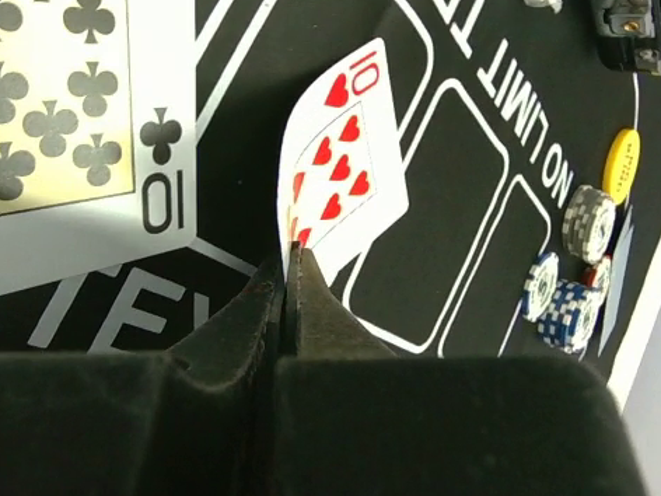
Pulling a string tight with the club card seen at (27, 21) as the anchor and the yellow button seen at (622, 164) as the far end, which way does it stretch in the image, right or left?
right
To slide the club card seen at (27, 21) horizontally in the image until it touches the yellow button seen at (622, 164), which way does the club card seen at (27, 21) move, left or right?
right
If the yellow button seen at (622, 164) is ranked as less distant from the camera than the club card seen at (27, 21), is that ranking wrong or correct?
wrong
